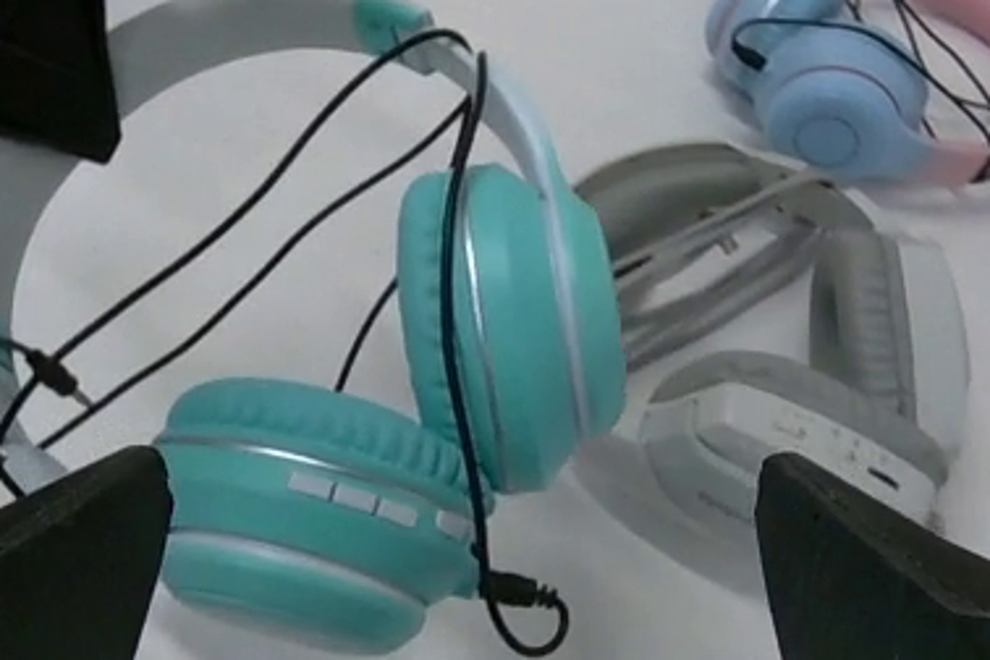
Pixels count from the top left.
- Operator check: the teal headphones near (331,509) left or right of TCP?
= left
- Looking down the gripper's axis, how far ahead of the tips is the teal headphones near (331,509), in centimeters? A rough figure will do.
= 4
